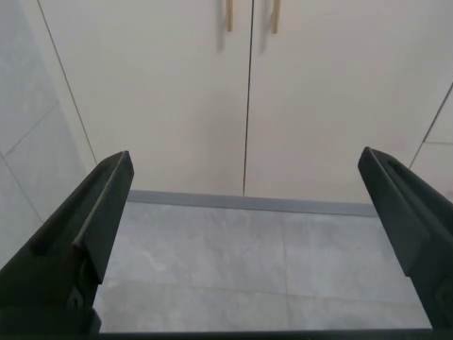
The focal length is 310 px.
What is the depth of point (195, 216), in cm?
99.5
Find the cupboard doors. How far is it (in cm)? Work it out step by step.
Location: (159, 85)
Endpoints: (74, 97), (246, 97)
Size in pixels = 246 - 74 = 172 px
Actual size ≈ 39.7 cm
Depth = focal length * actual size / size in pixels = 310 * 39.7 / 172 = 71.6 cm
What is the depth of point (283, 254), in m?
0.89
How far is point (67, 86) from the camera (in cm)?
69.0
